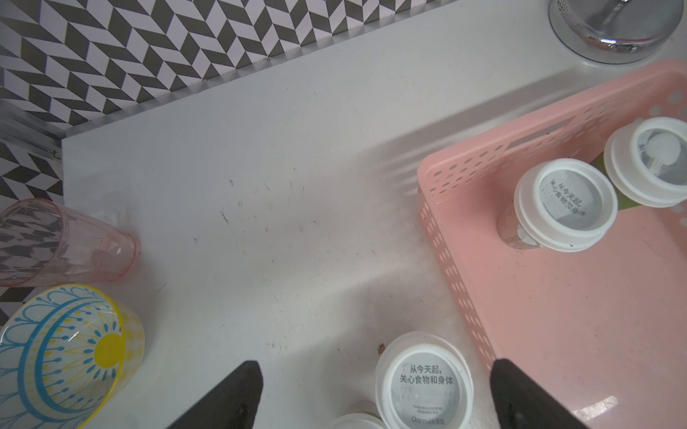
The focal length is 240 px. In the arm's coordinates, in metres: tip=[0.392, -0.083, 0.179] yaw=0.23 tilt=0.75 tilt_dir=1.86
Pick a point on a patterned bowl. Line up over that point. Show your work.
Patterned bowl: pixel (91, 340)
Spot straight below the gripper: (367, 323)
Gap right in the image: about -0.285 m
Gap up in the image: about -0.013 m
Image right, in the arm's axes = (cos(yaw), sin(yaw)) = (cos(0.23), sin(0.23)) = (0.974, 0.228)
Image up, in the arm's axes = (-sin(yaw), cos(yaw)) = (-0.228, 0.974)
Move = gap right * image right + gap up * image up = -0.285 * (0.974, 0.228) + (-0.013) * (-0.228, 0.974) = (-0.275, -0.078) m
Target = tip + move = (0.392, -0.083) + (-0.275, -0.078) = (0.117, -0.161) m
Distance to move = sqrt((-0.275)^2 + (-0.078)^2) = 0.286 m
Lined up before moving (within 0.02 m)? 0.286 >= 0.02, so no
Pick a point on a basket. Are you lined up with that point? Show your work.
Basket: pixel (583, 316)
Spot straight below the gripper: (367, 323)
Gap right in the image: about 0.215 m
Gap up in the image: about 0.007 m
Image right, in the arm's axes = (cos(yaw), sin(yaw)) = (cos(0.23), sin(0.23)) = (0.974, 0.228)
Image up, in the arm's axes = (-sin(yaw), cos(yaw)) = (-0.228, 0.974)
Move = gap right * image right + gap up * image up = 0.215 * (0.974, 0.228) + 0.007 * (-0.228, 0.974) = (0.208, 0.056) m
Target = tip + move = (0.392, -0.083) + (0.208, 0.056) = (0.600, -0.027) m
Distance to move = sqrt(0.208^2 + 0.056^2) = 0.215 m
Lined up (within 0.02 m)? 0.215 >= 0.02, so no
